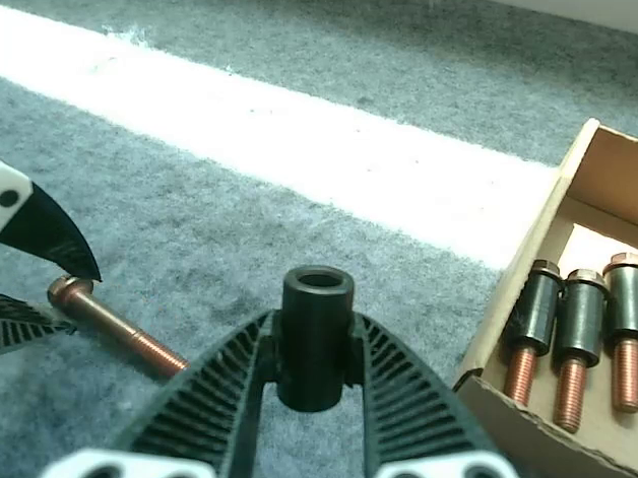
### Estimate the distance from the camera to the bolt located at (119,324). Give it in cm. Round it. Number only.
20

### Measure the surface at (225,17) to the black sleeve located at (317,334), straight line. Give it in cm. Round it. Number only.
33

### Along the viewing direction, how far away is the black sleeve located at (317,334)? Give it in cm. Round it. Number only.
12

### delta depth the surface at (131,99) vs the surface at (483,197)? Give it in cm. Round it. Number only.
5

